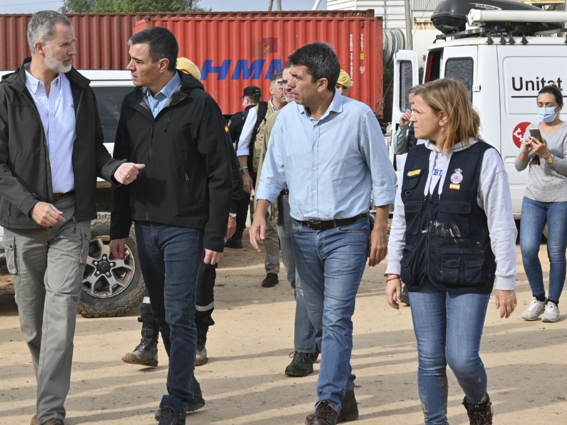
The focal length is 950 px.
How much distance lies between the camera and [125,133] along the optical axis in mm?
5005

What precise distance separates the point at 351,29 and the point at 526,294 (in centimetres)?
886

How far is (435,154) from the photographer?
13.7 feet

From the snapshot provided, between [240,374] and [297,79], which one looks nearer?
[297,79]

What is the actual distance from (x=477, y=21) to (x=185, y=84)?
7.99 meters

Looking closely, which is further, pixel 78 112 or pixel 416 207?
pixel 78 112

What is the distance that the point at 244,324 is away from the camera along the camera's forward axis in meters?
7.97

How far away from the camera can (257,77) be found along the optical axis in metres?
16.7

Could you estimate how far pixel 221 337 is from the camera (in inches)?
292

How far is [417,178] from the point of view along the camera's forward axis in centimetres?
415

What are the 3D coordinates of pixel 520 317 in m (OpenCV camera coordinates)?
(2.00, 0.89, 8.14)

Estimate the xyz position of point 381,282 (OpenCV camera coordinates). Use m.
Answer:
(1.05, 0.75, 10.26)

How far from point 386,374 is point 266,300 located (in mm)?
3092

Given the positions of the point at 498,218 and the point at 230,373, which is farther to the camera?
the point at 230,373

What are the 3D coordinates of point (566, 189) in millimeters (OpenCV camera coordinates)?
(2273, -183, 7754)

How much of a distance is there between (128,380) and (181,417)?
1.34 m

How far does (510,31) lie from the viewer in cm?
1248

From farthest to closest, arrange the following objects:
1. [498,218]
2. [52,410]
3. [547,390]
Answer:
1. [547,390]
2. [52,410]
3. [498,218]

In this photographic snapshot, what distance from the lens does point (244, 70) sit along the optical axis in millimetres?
16721

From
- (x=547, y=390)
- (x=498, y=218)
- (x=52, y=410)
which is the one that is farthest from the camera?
(x=547, y=390)

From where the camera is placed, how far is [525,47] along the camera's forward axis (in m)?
12.3

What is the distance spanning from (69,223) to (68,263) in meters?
0.21

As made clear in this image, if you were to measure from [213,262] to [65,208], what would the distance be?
82cm
